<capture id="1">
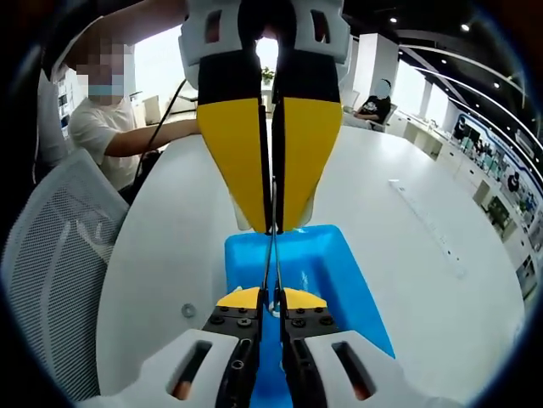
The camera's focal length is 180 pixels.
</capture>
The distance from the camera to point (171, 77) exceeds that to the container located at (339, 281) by 257.7 cm.
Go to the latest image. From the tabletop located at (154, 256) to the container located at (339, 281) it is 23.1 cm.
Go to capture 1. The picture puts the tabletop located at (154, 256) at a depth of 19.4 cm.
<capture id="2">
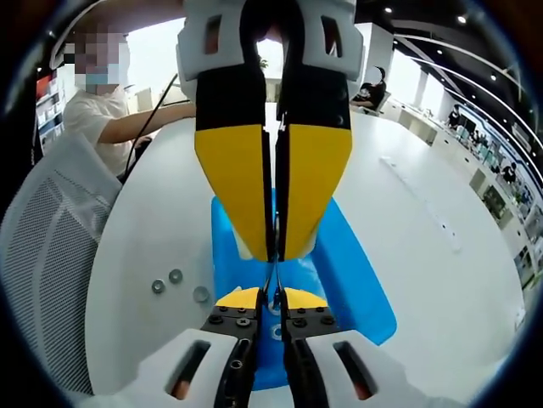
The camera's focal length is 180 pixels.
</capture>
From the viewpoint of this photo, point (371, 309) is 11.3 cm away.
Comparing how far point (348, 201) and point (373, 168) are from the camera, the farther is point (373, 168).
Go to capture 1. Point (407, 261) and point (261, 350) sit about 23.8 cm from each other.
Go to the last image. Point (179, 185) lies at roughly 25.3 cm from the camera.
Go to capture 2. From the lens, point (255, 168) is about 5.1 cm away.
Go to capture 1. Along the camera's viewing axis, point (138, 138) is 40.4 cm out.
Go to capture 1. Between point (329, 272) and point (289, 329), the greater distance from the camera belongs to point (329, 272).
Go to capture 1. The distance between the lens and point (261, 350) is 12.9 cm.
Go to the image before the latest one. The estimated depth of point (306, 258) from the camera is 20.7 cm.
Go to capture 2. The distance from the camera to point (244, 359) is 4.4 cm.
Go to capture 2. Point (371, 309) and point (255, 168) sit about 14.1 cm from each other.
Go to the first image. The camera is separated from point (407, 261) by 21.2 cm.
